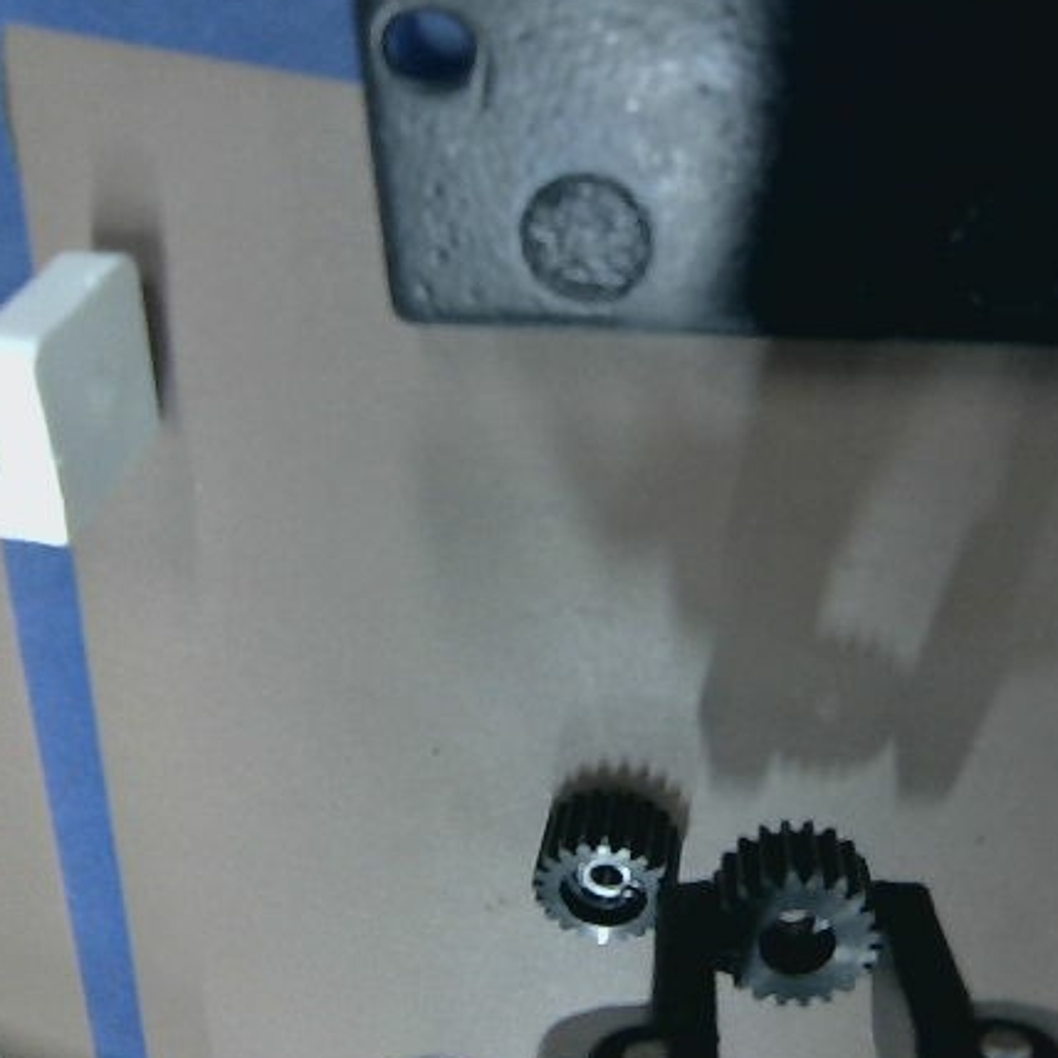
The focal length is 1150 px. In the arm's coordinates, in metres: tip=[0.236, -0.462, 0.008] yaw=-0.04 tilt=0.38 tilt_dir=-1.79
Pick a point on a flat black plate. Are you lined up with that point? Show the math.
Flat black plate: at (794, 159)
Spot straight below the gripper: (792, 954)
Error right in the picture ≈ -0.001 m
Error up in the picture ≈ 0.106 m
Picture right, in the arm's axes = (cos(yaw), sin(yaw)) = (cos(-0.04), sin(-0.04)) = (0.999, -0.040)
Picture up, in the arm's axes = (-sin(yaw), cos(yaw)) = (0.040, 0.999)
Move = error right · picture right + error up · picture up = -0.001 · (0.999, -0.040) + 0.106 · (0.040, 0.999) = (0.003, 0.106) m
Target = tip + move = (0.236, -0.462) + (0.003, 0.106) = (0.239, -0.356) m
Length of the move = √(0.003² + 0.106²) = 0.106 m
Lined up (within 0.02 m)? 0.106 ≥ 0.02, so no
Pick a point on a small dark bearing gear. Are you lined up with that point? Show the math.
Small dark bearing gear: at (789, 928)
Spot straight below the gripper: (792, 954)
Error right in the picture ≈ 0.000 m
Error up in the picture ≈ 0.010 m
Picture right, in the arm's axes = (cos(yaw), sin(yaw)) = (cos(-0.04), sin(-0.04)) = (0.999, -0.040)
Picture up, in the arm's axes = (-sin(yaw), cos(yaw)) = (0.040, 0.999)
Move = error right · picture right + error up · picture up = 0.000 · (0.999, -0.040) + 0.010 · (0.040, 0.999) = (0.000, 0.010) m
Target = tip + move = (0.236, -0.462) + (0.000, 0.010) = (0.236, -0.452) m
Length of the move = √(0.000² + 0.010²) = 0.010 m
Lined up (within 0.02 m)? 0.010 < 0.02, so yes
